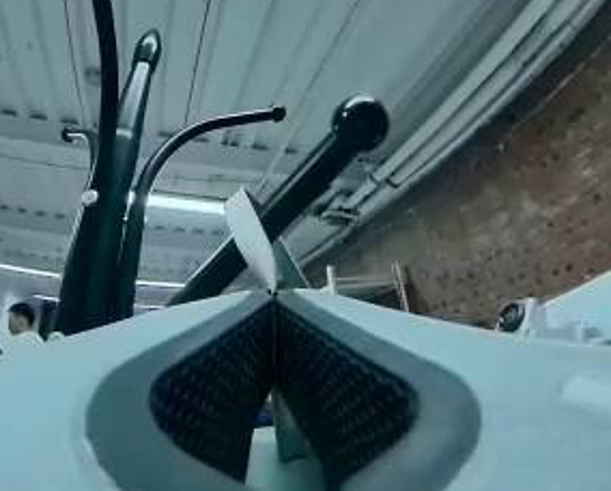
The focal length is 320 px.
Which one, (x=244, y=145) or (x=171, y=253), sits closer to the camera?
(x=244, y=145)

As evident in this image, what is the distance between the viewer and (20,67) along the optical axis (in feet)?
4.409

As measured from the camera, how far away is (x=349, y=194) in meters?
2.878

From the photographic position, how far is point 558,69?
139.8cm

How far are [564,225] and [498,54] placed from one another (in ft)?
3.140

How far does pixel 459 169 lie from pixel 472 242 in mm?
499

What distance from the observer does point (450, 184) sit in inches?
87.08

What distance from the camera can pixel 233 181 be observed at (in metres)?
2.777

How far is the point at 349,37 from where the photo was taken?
1498 millimetres

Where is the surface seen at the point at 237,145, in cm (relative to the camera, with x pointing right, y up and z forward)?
(-51.9, 74.9, 237.5)

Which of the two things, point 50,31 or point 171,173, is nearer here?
point 50,31

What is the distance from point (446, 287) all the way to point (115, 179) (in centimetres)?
240.4

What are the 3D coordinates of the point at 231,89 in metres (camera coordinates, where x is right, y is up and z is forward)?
(-0.458, 0.944, 1.805)

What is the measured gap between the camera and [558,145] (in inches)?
59.19

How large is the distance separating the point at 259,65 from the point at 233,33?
27.6 cm

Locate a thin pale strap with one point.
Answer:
(252,237)

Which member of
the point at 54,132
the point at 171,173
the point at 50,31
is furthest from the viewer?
the point at 171,173

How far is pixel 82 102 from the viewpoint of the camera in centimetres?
170.9
